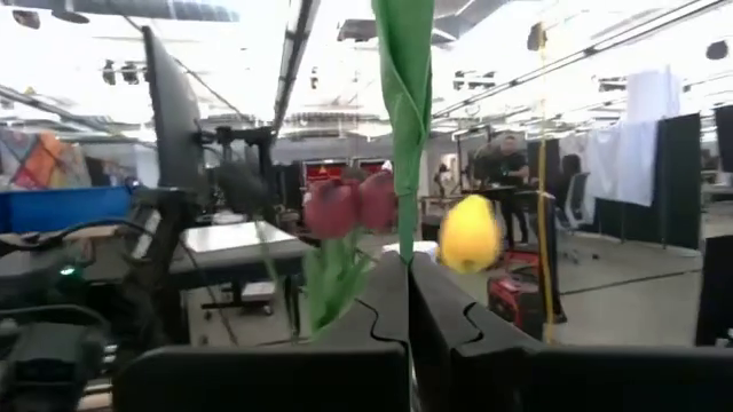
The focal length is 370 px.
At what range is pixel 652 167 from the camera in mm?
4325

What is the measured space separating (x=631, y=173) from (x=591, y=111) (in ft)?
3.019

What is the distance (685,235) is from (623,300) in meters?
1.796

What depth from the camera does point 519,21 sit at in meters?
4.044

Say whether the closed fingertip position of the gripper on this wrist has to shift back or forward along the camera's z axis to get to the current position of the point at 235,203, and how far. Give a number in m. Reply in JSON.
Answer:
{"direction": "forward", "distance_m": 0.187}

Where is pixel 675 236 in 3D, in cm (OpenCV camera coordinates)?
(348.0, 31.4, 419.9)

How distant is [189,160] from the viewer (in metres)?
1.007

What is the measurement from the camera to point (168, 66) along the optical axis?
0.876m

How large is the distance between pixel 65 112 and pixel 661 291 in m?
6.075

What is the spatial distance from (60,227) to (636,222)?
5.598 metres

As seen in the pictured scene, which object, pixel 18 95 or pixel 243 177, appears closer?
pixel 243 177

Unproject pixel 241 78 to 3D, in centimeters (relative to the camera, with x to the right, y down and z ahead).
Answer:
(-150.8, -150.9, 425.7)

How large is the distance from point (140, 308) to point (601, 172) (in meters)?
5.531

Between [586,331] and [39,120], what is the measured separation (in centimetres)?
539.7

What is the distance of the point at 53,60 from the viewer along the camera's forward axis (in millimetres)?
3704

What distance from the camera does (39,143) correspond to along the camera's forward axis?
2.966m

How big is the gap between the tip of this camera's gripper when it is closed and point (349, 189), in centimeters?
15.8

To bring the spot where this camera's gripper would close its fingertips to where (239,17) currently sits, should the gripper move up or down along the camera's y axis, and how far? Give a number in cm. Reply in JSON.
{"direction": "up", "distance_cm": 173.6}

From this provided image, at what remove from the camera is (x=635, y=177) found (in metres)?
4.500

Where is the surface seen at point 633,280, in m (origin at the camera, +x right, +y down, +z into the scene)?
(2.500, 0.687, 3.494)

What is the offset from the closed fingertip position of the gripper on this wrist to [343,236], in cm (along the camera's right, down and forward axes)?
(-3.1, 0.1, 15.2)

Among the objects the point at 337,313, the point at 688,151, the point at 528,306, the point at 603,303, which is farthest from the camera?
the point at 688,151

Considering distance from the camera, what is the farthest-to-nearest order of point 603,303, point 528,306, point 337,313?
1. point 603,303
2. point 528,306
3. point 337,313

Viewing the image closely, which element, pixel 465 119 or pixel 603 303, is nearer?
pixel 603 303

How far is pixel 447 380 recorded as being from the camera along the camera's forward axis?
66mm

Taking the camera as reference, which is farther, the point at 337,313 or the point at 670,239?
the point at 670,239

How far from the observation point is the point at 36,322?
323mm
